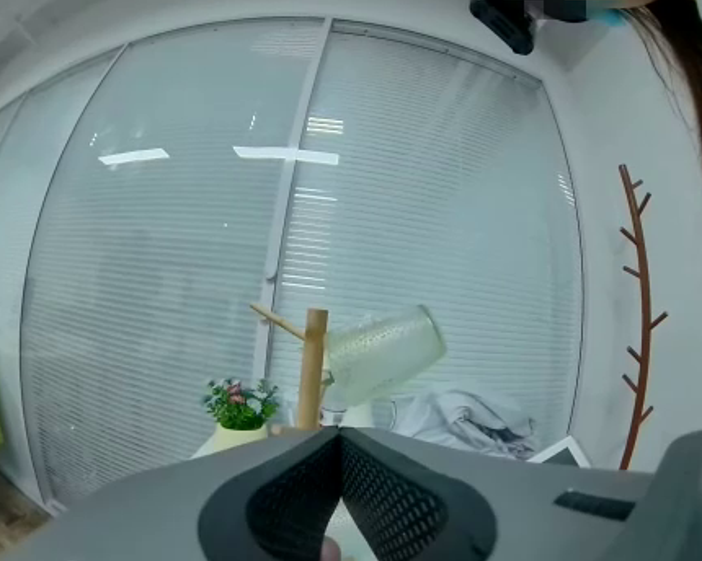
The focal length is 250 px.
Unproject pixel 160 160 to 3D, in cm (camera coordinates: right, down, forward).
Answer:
(-61.8, -40.7, 65.0)

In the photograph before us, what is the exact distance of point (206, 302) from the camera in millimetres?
599

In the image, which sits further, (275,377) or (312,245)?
(312,245)

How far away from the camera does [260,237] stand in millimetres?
641

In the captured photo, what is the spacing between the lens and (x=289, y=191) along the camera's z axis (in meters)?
0.665

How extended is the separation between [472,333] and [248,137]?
2.963ft

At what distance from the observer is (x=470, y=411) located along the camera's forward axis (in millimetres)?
458

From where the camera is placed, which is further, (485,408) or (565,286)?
(565,286)

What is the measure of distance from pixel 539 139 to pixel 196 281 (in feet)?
4.501

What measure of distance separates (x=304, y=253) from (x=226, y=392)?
39.4 cm

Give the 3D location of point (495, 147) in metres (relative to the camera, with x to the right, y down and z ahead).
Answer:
(0.528, -0.496, 0.784)

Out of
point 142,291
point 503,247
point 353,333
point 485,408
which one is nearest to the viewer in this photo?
point 353,333

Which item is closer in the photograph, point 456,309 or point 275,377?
point 275,377

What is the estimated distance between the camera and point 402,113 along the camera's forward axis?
76.6 centimetres

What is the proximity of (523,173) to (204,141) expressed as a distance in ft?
3.632

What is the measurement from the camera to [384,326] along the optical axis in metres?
0.206

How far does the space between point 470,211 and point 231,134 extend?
797 millimetres

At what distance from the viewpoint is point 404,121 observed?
0.760 meters

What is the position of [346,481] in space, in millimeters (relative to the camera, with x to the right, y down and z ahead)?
(-1, 86, 86)

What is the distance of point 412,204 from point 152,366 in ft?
2.901

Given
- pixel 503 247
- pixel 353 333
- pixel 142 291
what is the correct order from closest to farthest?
pixel 353 333
pixel 142 291
pixel 503 247

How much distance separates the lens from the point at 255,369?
576 millimetres

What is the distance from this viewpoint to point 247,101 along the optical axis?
0.713 metres
